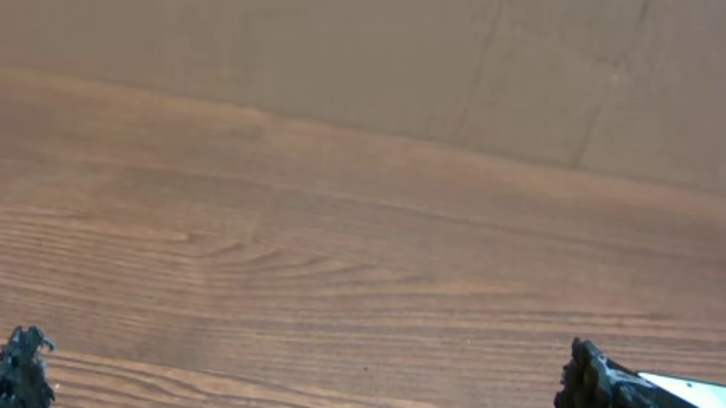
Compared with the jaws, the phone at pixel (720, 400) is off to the right.
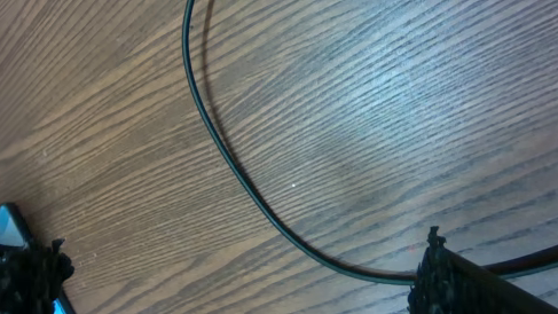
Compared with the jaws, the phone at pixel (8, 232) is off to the left.
